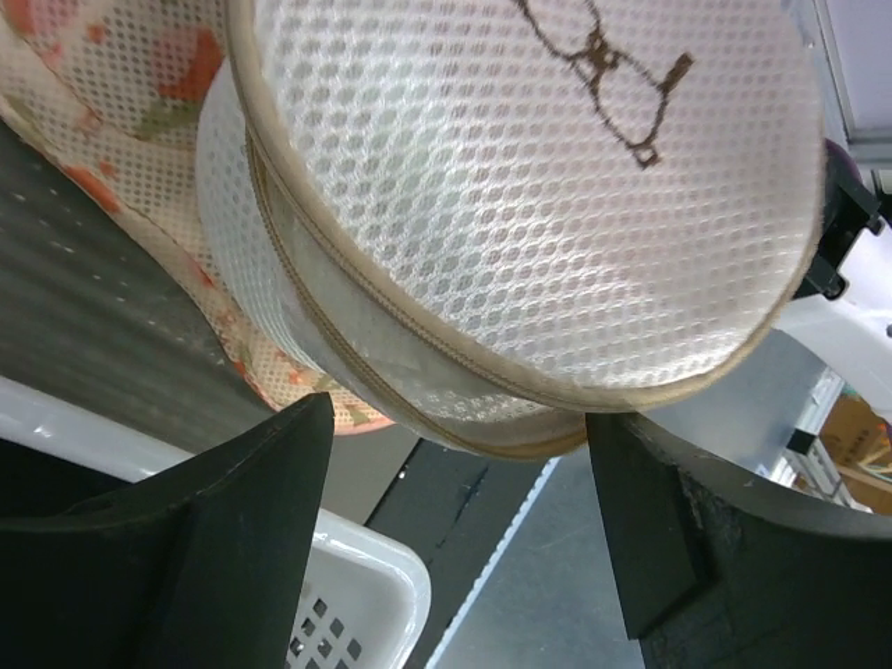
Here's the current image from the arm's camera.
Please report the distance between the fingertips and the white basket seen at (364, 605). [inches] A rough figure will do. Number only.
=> 6
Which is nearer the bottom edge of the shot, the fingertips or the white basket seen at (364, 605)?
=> the white basket seen at (364, 605)
